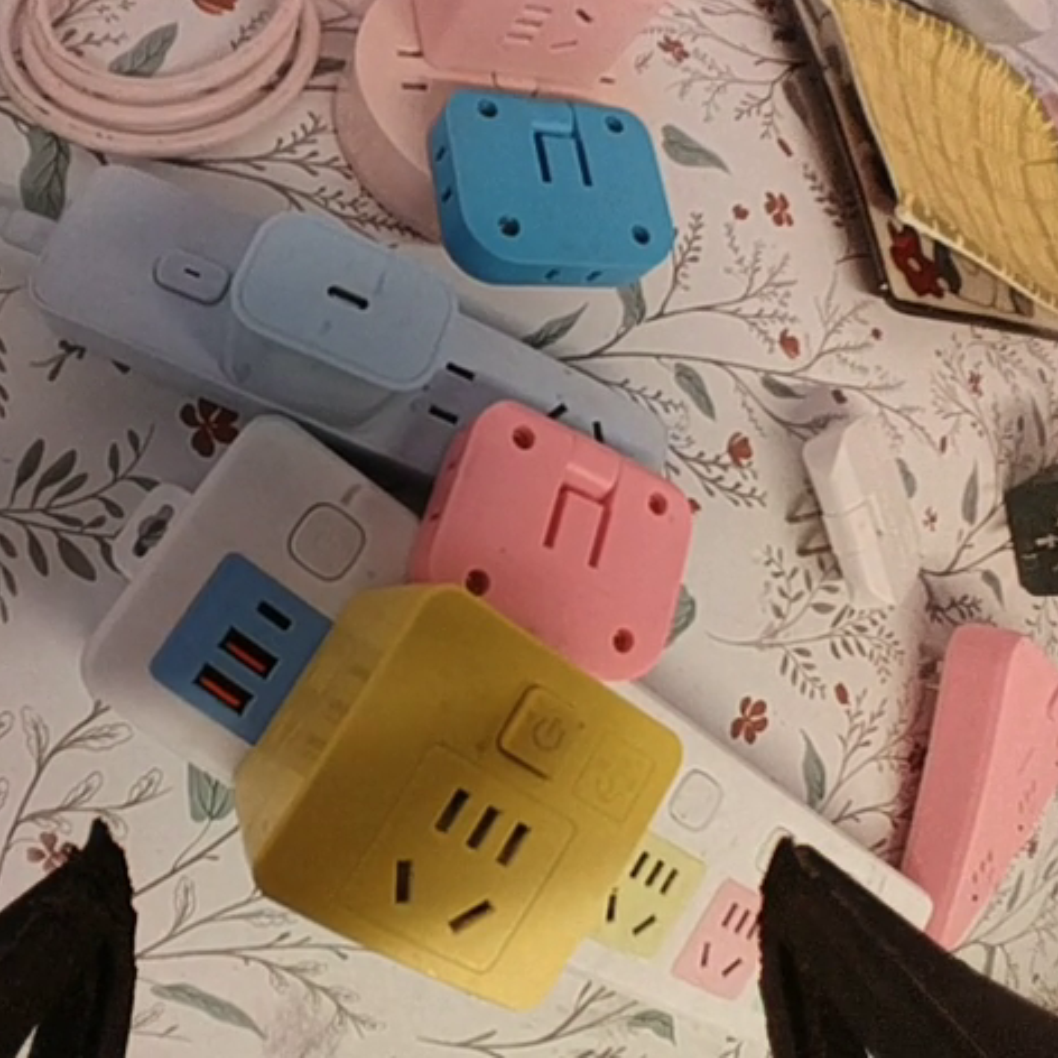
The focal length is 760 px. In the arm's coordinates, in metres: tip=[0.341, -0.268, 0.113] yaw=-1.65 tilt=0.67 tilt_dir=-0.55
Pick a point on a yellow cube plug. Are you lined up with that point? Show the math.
Yellow cube plug: pixel (447, 794)
Spot straight below the gripper: (405, 855)
Offset right in the picture: about 0.007 m
Offset up in the picture: about 0.010 m
Picture right, in the arm's axes = (cos(yaw), sin(yaw)) = (cos(-1.65), sin(-1.65)) = (-0.079, -0.997)
Picture up, in the arm's axes = (-sin(yaw), cos(yaw)) = (0.997, -0.079)
Move = offset right * picture right + offset up * picture up = 0.007 * (-0.079, -0.997) + 0.010 * (0.997, -0.079) = (0.009, -0.008) m
Goal = tip + move = (0.341, -0.268) + (0.009, -0.008) = (0.350, -0.276) m
Distance to move = sqrt(0.009^2 + (-0.008)^2) = 0.012 m
Lined up (within 0.02 m)? 0.012 < 0.02, so yes
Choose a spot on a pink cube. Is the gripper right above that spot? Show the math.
Pink cube: pixel (543, 32)
Spot straight below the gripper: (405, 855)
Offset right in the picture: about 0.048 m
Offset up in the picture: about 0.196 m
Picture right, in the arm's axes = (cos(yaw), sin(yaw)) = (cos(-1.65), sin(-1.65)) = (-0.079, -0.997)
Picture up, in the arm's axes = (-sin(yaw), cos(yaw)) = (0.997, -0.079)
Move = offset right * picture right + offset up * picture up = 0.048 * (-0.079, -0.997) + 0.196 * (0.997, -0.079) = (0.192, -0.063) m
Goal = tip + move = (0.341, -0.268) + (0.192, -0.063) = (0.533, -0.331) m
Distance to move = sqrt(0.192^2 + (-0.063)^2) = 0.202 m
Lined up (within 0.02 m)? 0.202 >= 0.02, so no
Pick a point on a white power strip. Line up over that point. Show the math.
White power strip: pixel (283, 532)
Spot straight below the gripper: (405, 855)
Offset right in the picture: about -0.012 m
Offset up in the picture: about 0.057 m
Picture right, in the arm's axes = (cos(yaw), sin(yaw)) = (cos(-1.65), sin(-1.65)) = (-0.079, -0.997)
Picture up, in the arm's axes = (-sin(yaw), cos(yaw)) = (0.997, -0.079)
Move = offset right * picture right + offset up * picture up = -0.012 * (-0.079, -0.997) + 0.057 * (0.997, -0.079) = (0.058, 0.007) m
Goal = tip + move = (0.341, -0.268) + (0.058, 0.007) = (0.399, -0.261) m
Distance to move = sqrt(0.058^2 + 0.007^2) = 0.058 m
Lined up before moving (within 0.02 m)? 0.058 >= 0.02, so no
